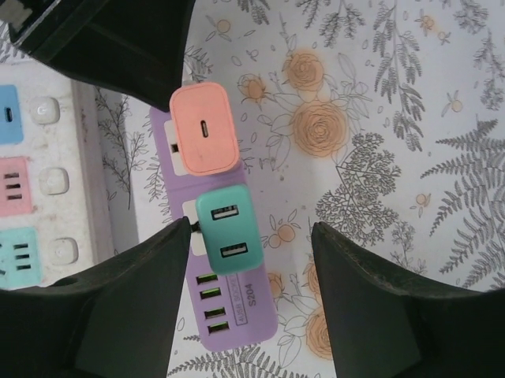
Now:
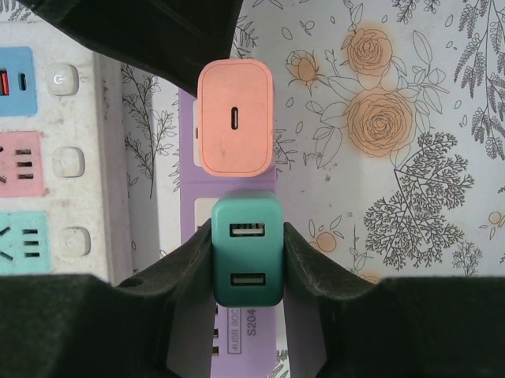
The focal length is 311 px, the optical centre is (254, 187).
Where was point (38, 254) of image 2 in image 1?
[29, 266]
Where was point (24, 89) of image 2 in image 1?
[10, 121]
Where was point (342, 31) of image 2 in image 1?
[282, 57]
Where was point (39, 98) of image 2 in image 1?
[24, 128]
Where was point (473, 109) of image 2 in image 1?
[392, 112]
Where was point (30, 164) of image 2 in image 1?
[18, 185]
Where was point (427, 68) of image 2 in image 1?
[352, 82]
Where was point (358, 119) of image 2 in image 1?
[302, 127]
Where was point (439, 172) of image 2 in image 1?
[373, 166]
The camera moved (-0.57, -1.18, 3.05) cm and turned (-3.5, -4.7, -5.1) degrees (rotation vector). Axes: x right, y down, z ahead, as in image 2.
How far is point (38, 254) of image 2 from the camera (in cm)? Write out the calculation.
Same point in image 1: (29, 266)
Lens distortion: small
Corrected for the turn = (29, 266) rotated by (3.5, 4.7, 5.1) degrees = (63, 225)
Parallax in y = 225 − 254 = -29 px
Pixels from centre = 225 − 187 = 38 px
Depth = (focal length × move down − pixels from centre × move ahead) / parallax = (311 × (-1.18) − 38 × 3.05) / (-29) = (-366.98 − 115.9) / (-29) = -482.88 / (-29) = 16.7 cm
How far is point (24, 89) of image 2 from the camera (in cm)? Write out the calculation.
Same point in image 1: (10, 121)
Lens distortion: small
Corrected for the turn = (10, 121) rotated by (3.5, 4.7, 5.1) degrees = (52, 86)
Parallax in x = 52 − 24 = 28 px
Pixels from centre = 52 − 254 = -202 px
Depth = (focal length × move right − pixels from centre × move ahead) / parallax = (311 × (-0.57) − (-202) × 3.05) / 28 = (-177.27 − (-616.1)) / 28 = 438.83 / 28 = 15.7 cm
